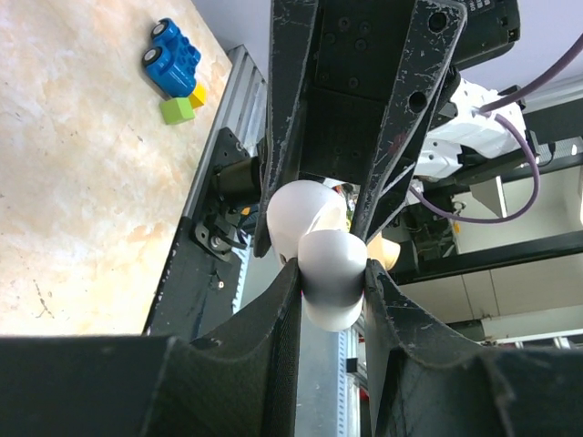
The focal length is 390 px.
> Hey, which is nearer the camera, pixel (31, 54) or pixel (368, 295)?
pixel (368, 295)
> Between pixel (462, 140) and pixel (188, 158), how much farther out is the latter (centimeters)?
around 9 cm
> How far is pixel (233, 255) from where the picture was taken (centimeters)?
around 54 cm
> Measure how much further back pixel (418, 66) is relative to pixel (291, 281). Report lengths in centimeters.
around 4 cm
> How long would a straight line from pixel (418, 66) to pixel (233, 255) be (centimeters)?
around 41 cm
